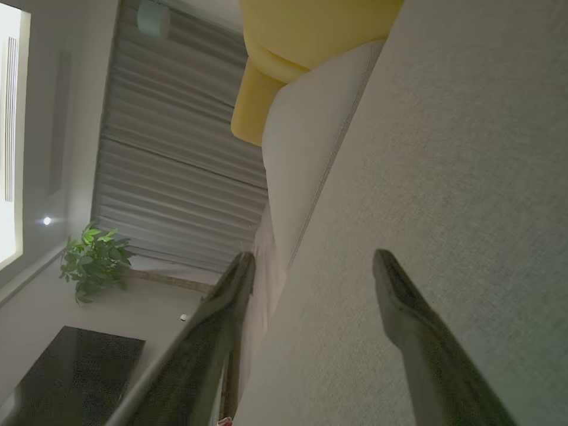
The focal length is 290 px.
1. is the spot at pixel (x=435, y=41) nearer to camera compared to the spot at pixel (x=302, y=264)
Reply YES or NO.
YES
2. Report the depth value at the spot at pixel (x=521, y=263).
Approximately 4.7 in
3. 300 in: is the spot at pixel (x=174, y=19) farther than that from the camera? Reply YES or NO.
NO
4. the camera and the spot at pixel (x=548, y=287) less than 1.8 in apart? Reply YES or NO.
NO
